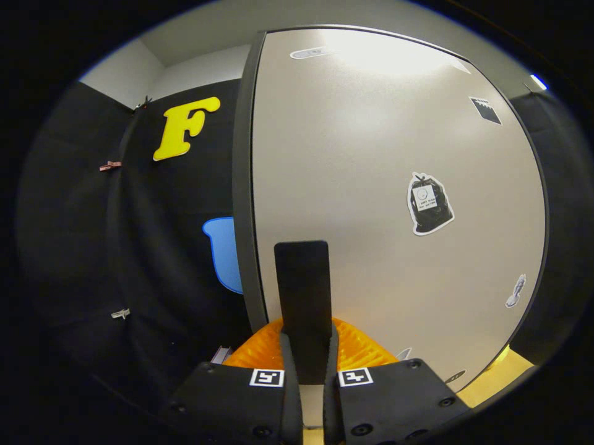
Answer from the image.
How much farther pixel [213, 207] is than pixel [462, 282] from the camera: 15.2 inches.
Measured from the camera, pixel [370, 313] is 5.3 inches away.
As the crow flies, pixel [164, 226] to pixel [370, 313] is 25.7 inches.
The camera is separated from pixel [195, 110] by 20.9 inches.
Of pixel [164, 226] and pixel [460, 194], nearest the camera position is pixel [460, 194].
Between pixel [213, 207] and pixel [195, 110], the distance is 16.9 inches.
